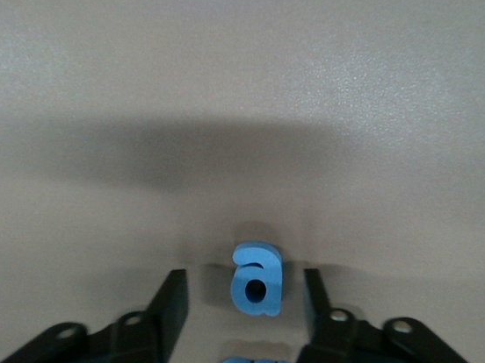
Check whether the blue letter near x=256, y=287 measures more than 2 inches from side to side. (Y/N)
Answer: N
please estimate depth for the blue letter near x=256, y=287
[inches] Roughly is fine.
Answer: 6 inches
